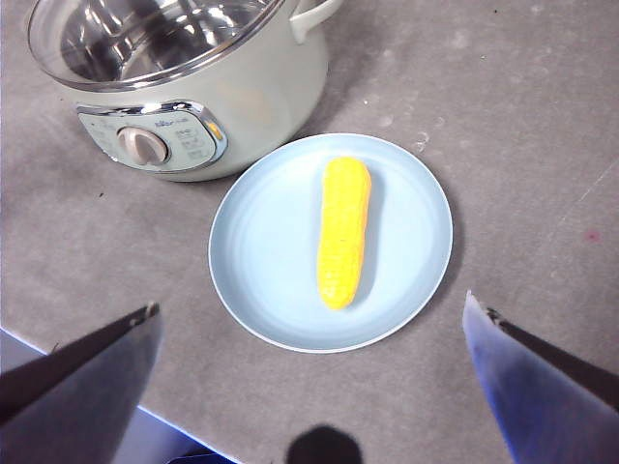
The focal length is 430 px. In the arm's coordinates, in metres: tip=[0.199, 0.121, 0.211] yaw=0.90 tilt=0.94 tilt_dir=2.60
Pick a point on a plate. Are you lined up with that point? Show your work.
Plate: pixel (261, 250)
Spot straight below the gripper: (363, 420)
Offset right in the image: about -0.081 m
Offset up in the image: about 0.136 m
Image right, in the arm's axes = (cos(yaw), sin(yaw)) = (cos(0.90), sin(0.90)) = (0.622, 0.783)
Image up, in the arm's axes = (-sin(yaw), cos(yaw)) = (-0.783, 0.622)
Move = offset right * image right + offset up * image up = -0.081 * (0.622, 0.783) + 0.136 * (-0.783, 0.622) = (-0.157, 0.021) m
Goal = tip + move = (0.199, 0.121) + (-0.157, 0.021) = (0.042, 0.142) m
Length of the move = sqrt((-0.157)^2 + 0.021^2) = 0.158 m
Lined up (within 0.02 m)? 0.158 >= 0.02, so no
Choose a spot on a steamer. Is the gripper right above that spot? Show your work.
Steamer: pixel (241, 106)
Spot straight below the gripper: (363, 420)
Offset right in the image: about -0.080 m
Offset up in the image: about 0.222 m
Image right, in the arm's axes = (cos(yaw), sin(yaw)) = (cos(0.90), sin(0.90)) = (0.622, 0.783)
Image up, in the arm's axes = (-sin(yaw), cos(yaw)) = (-0.783, 0.622)
Move = offset right * image right + offset up * image up = -0.080 * (0.622, 0.783) + 0.222 * (-0.783, 0.622) = (-0.224, 0.075) m
Goal = tip + move = (0.199, 0.121) + (-0.224, 0.075) = (-0.025, 0.196) m
Length of the move = sqrt((-0.224)^2 + 0.075^2) = 0.236 m
Lined up (within 0.02 m)? 0.236 >= 0.02, so no
